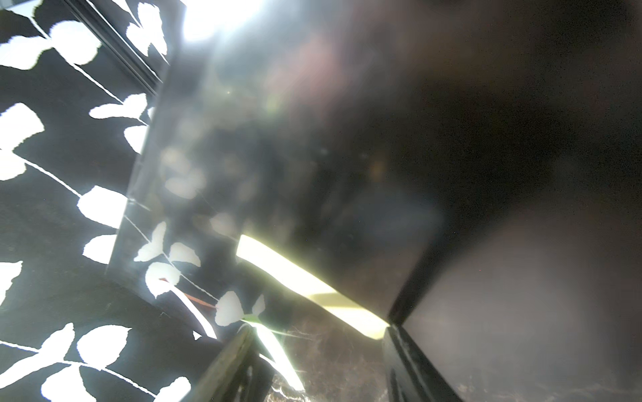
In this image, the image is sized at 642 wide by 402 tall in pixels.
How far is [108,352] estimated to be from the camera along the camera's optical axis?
1.556ft

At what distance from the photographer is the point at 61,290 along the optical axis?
0.442 m

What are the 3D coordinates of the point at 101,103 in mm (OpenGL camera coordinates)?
(-494, 217, -511)

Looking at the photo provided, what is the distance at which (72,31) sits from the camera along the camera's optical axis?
485 millimetres

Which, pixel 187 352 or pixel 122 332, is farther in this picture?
pixel 187 352

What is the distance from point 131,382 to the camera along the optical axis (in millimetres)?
494

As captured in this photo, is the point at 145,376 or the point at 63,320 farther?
the point at 145,376

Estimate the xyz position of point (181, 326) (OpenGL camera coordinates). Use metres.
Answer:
(-0.343, -0.282, -0.563)

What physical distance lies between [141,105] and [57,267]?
376 millimetres

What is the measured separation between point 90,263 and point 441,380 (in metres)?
0.663

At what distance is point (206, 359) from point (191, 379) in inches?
1.86

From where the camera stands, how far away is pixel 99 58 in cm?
51.3

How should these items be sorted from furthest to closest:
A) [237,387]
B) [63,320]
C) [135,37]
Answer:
1. [135,37]
2. [63,320]
3. [237,387]

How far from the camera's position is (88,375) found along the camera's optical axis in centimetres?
45.4

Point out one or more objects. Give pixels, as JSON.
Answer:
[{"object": "sticky note", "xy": [305, 282]}]

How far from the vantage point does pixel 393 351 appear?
80 millimetres

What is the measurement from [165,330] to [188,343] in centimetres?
6.7

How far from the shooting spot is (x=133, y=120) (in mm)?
550
